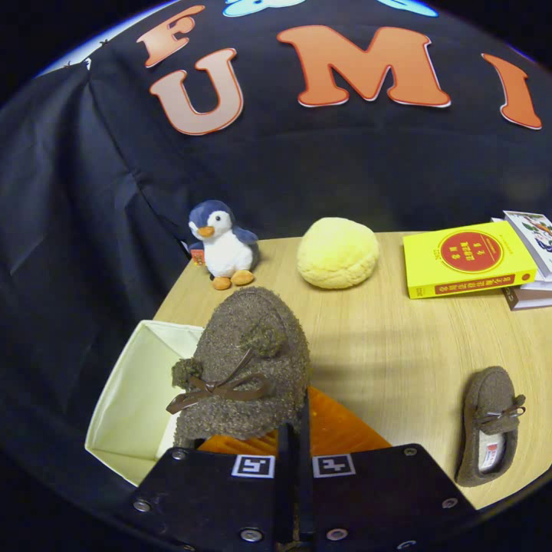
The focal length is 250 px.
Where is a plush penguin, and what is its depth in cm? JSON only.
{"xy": [222, 244], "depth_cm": 54.4}
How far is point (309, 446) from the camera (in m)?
0.076
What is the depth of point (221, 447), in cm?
7.4
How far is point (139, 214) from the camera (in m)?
0.818
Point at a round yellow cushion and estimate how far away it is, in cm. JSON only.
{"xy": [337, 252], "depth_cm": 45.3}
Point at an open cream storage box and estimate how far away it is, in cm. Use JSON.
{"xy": [135, 398], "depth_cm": 28.5}
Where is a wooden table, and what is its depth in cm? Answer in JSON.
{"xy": [411, 353], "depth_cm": 37.7}
